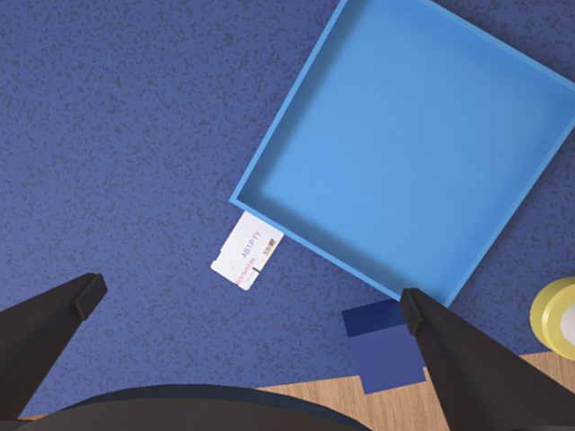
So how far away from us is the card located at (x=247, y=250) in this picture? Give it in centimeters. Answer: 34.8 cm
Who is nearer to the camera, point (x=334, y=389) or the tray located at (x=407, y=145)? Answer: the tray located at (x=407, y=145)
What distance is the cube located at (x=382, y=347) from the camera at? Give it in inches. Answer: 11.2 in
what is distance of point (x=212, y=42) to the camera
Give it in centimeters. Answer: 32.8 cm
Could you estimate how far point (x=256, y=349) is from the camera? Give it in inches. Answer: 14.2 in
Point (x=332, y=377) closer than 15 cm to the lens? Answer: no
